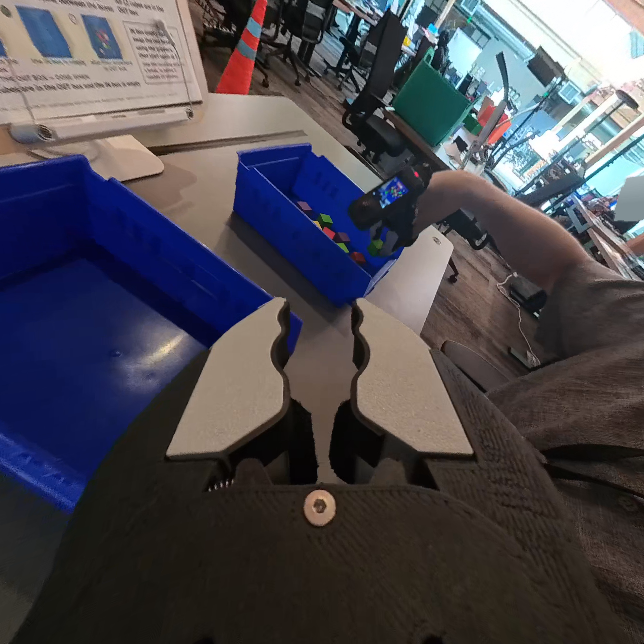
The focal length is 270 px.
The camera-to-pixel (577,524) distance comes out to 0.234 m.
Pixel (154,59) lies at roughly 0.342 m from the camera.
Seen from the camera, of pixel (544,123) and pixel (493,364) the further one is pixel (544,123).
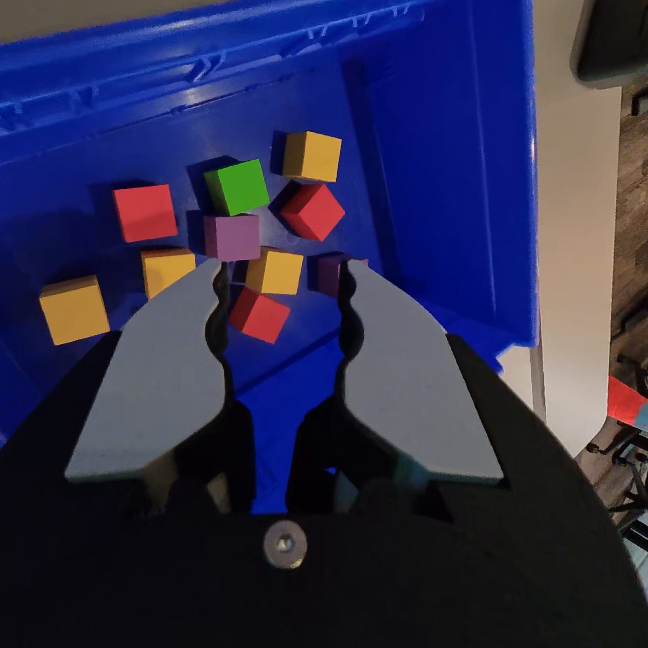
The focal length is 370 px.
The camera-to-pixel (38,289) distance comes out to 0.175 m.
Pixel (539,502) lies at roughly 0.066 m from the camera.
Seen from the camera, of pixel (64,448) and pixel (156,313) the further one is pixel (156,313).
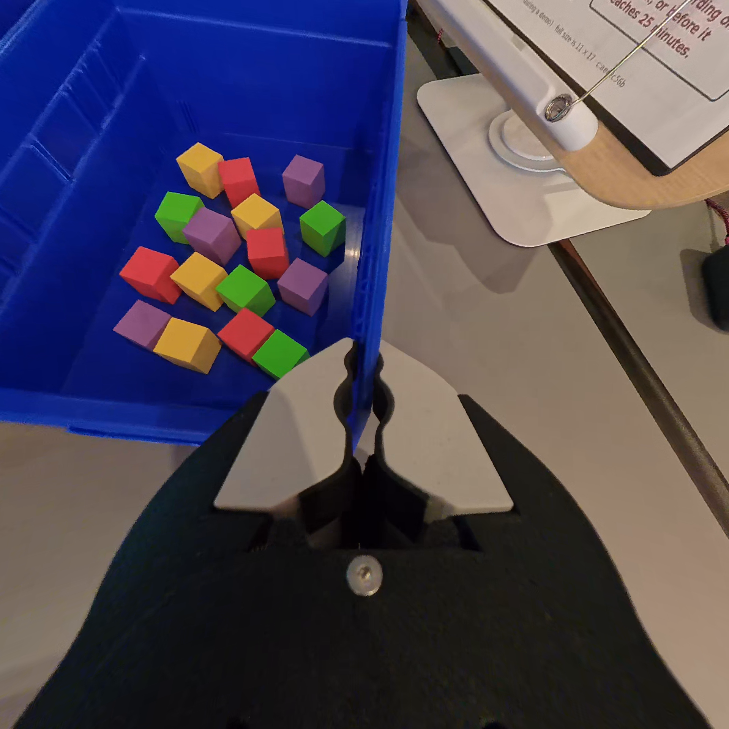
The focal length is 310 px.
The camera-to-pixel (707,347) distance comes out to 0.241 m.
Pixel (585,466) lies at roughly 0.205 m from the camera.
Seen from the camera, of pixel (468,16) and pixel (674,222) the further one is pixel (674,222).
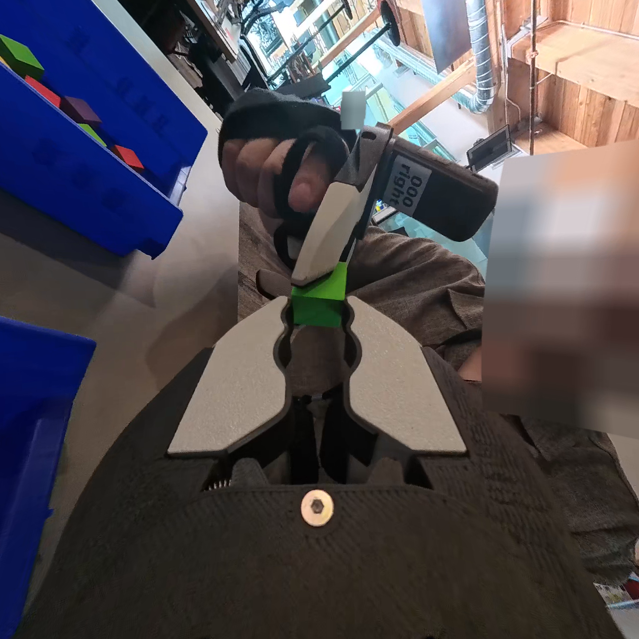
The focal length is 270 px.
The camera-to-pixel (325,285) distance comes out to 0.128 m.
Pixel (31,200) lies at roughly 0.234 m from the camera.
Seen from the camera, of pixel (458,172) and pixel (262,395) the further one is pixel (458,172).
